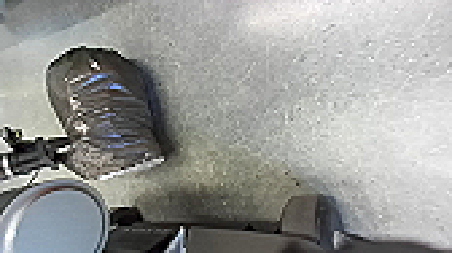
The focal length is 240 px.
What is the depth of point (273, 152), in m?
0.49
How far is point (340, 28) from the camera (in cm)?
39.5
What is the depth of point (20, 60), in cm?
105.8
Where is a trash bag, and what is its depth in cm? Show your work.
Location: (98, 87)
Edges: (87, 49), (119, 174)
Size in pixels = √((119 - 87)² + (174 - 49)²) = 129 px
Physical size ≈ 28.0 cm
Distance from the camera = focal length · physical size / size in pixels = 240 · 28.0 / 129 = 52.1 cm
